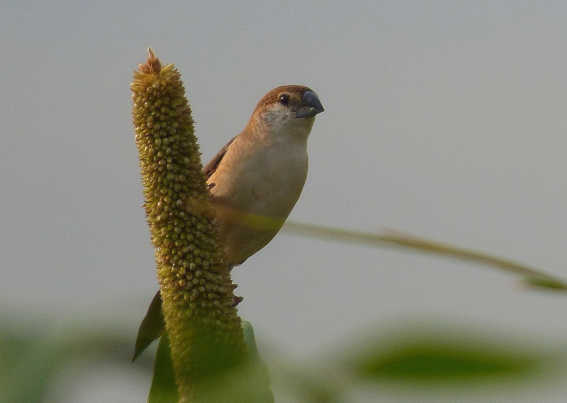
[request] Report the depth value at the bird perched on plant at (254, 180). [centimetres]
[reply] 32.7 cm.
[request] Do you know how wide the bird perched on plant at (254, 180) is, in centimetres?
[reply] 3.1 cm.
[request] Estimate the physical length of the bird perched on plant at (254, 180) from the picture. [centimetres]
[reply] 10.6 cm.
